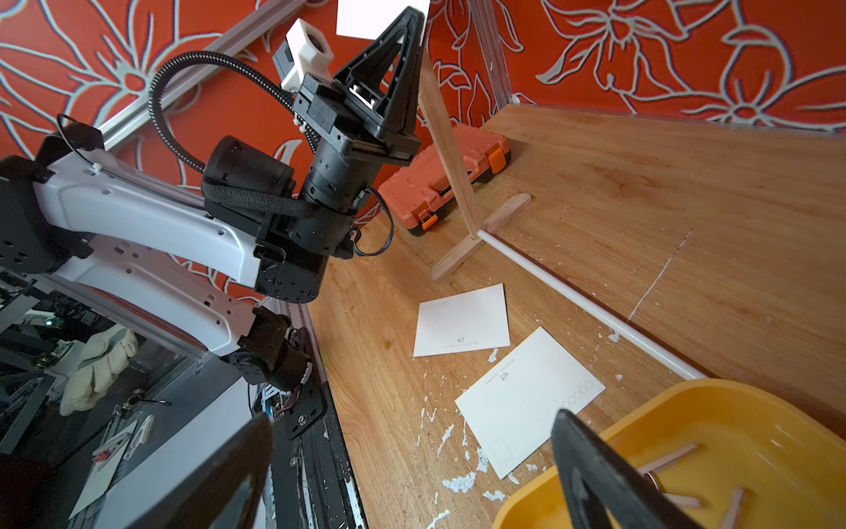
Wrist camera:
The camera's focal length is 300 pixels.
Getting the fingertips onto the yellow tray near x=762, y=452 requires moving 27.5 centimeters right, 14.6 centimeters down and 8.5 centimeters forward.
